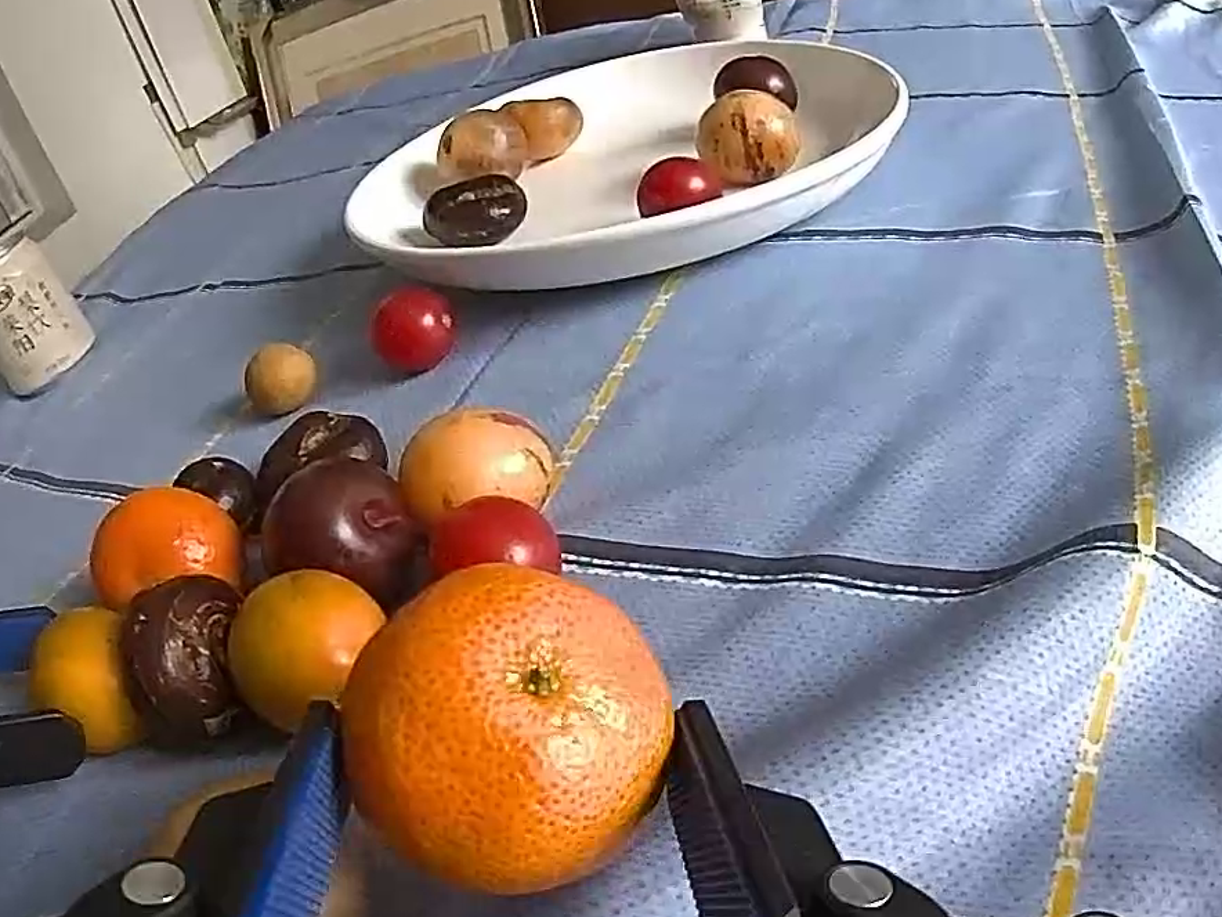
8 centimetres wide hole, the tangerine pass or not
Answer yes or no. Answer: yes
